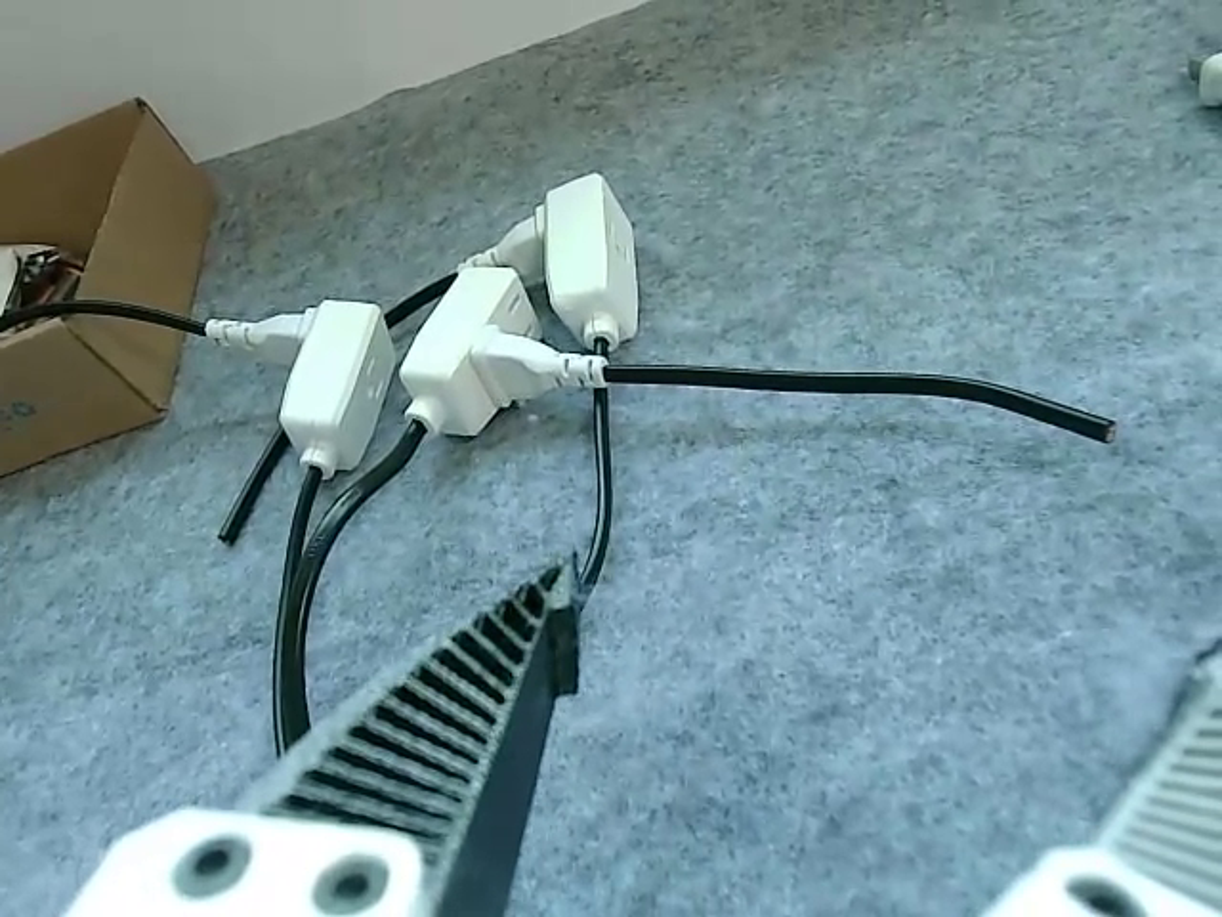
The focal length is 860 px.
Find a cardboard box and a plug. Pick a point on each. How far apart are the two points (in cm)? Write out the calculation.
Cardboard box: pixel (90, 190), depth ≈ 37.8 cm
Plug: pixel (337, 386), depth ≈ 25.2 cm
Offset across the image ≈ 17.6 cm
Depth offset = 37.8 - 25.2 = 12.6 cm
Total distance = √(offset across the image² + depth offset²) = √(17.6² + 12.6²) = 21.6 cm
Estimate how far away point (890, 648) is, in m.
0.187
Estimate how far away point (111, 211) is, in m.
0.315
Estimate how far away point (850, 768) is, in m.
0.174
